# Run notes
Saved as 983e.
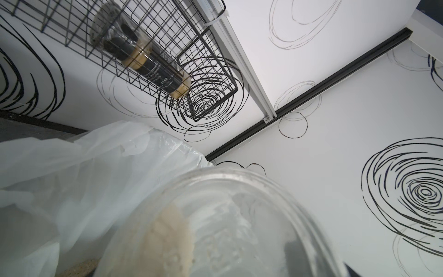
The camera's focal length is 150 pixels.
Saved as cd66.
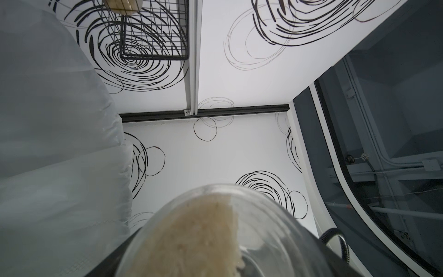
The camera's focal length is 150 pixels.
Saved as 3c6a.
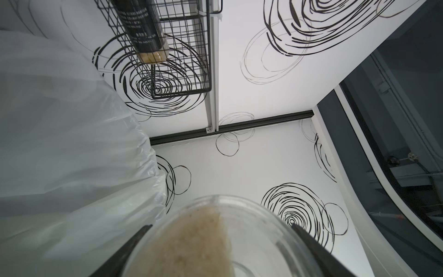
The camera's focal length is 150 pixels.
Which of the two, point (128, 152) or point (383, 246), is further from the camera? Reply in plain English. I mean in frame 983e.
That would be point (383, 246).
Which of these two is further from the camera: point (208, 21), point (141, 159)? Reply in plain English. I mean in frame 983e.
point (208, 21)
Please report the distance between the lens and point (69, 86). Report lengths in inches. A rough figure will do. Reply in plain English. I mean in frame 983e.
Roughly 13 inches.
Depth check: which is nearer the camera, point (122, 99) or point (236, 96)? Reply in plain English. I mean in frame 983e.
Point (122, 99) is closer.
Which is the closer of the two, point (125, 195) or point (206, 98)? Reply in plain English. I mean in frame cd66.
Point (125, 195) is nearer.
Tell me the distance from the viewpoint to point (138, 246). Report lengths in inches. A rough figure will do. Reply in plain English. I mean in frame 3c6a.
Maybe 3 inches.
